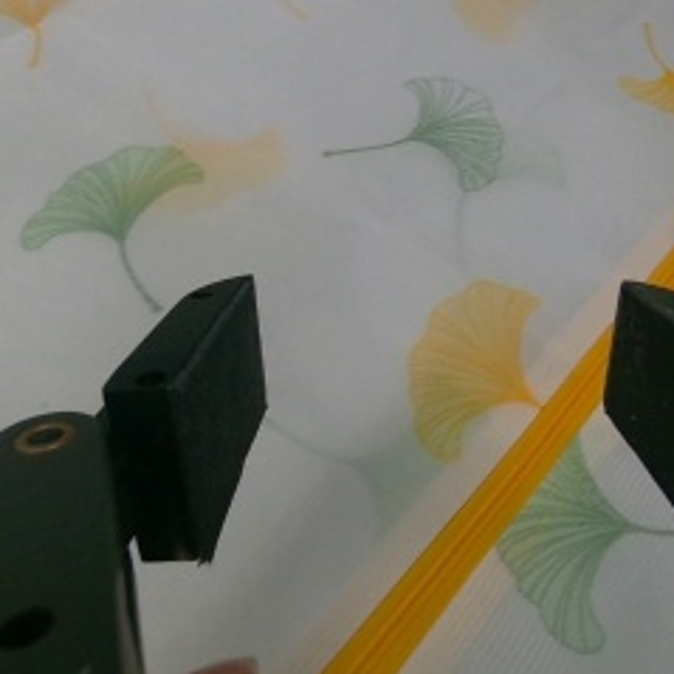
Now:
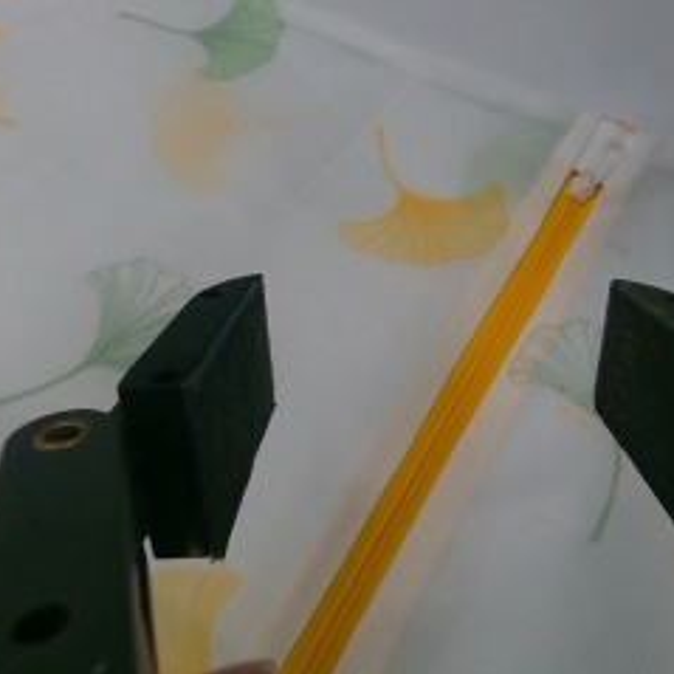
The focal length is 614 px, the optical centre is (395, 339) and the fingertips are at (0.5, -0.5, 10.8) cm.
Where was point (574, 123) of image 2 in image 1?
out of view
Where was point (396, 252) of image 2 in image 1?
[666, 106]
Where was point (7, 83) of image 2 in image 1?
out of view
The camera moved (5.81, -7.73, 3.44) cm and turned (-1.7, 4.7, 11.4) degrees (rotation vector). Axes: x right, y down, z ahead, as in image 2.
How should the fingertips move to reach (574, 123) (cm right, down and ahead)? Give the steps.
In image 1: out of view, so can't triangulate
Estimated depth ≈ 21.3 cm
Right of the camera = (x - centre x) * depth / focal length = (574 - 395) * 21.3 / 614 = 6.2 cm
Down from the camera = (y - centre y) * depth / focal length = (123 - 339) * 21.3 / 614 = -7.5 cm
Offset = (right, down, depth) - fingertips = (6.2, -7.5, 21.3) - (0.5, -0.5, 10.8) = (5.7, -7.0, 10.5) cm
Between the fingers? no
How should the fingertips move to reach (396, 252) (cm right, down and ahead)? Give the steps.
In image 1: (666, 106)
Lens distortion: small
Without the rotation = (666, 106) rotated by (1.7, -4.7, -11.4) degrees = (560, 49)
Disparity in y = 49 - 252 = -203 px
Pixels from centre = 49 - 339 = -290 px
Depth = (focal length * move down - pixels from centre * move ahead) / disparity = (614 * (-7.73) - (-290) * 3.44) / (-203) = (-4746.22 - (-997.6)) / (-203) = -3748.62 / (-203) = 18.5 cm
Right of the camera = (x - centre x) * depth / focal length = (396 - 395) * 18.5 / 614 = 0.0 cm
Down from the camera = (y - centre y) * depth / focal length = (252 - 339) * 18.5 / 614 = -2.6 cm
Offset = (right, down, depth) - fingertips = (0.0, -2.6, 18.5) - (0.5, -0.5, 10.8) = (-0.5, -2.1, 7.7) cm
Between the fingers? no
